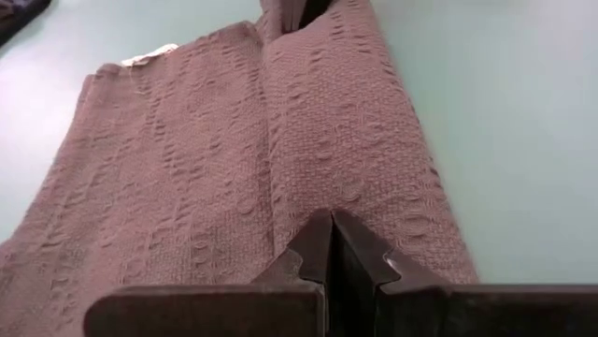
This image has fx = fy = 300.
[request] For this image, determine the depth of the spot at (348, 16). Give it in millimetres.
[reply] 156 mm
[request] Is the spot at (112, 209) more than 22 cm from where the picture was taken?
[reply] no
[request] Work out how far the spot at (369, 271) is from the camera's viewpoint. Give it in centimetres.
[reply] 6.4 cm
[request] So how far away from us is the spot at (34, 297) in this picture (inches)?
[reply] 5.4 in
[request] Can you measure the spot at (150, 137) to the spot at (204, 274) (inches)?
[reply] 3.7 in
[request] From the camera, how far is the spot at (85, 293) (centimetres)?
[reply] 13.4 cm
